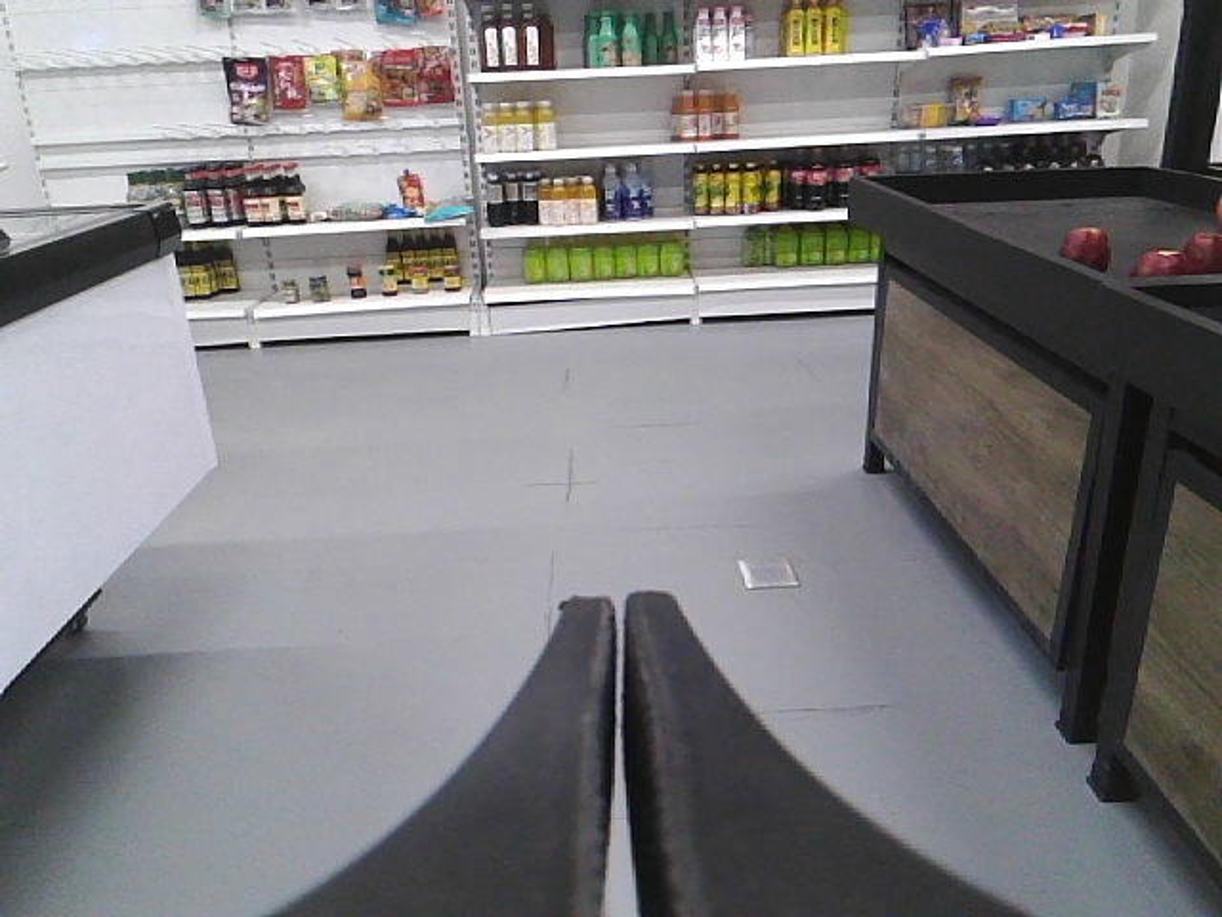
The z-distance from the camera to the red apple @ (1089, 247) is 1.470 metres.
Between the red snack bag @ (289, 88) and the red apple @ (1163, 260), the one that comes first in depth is the red apple.
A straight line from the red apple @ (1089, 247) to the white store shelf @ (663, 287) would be 2.600 metres long.
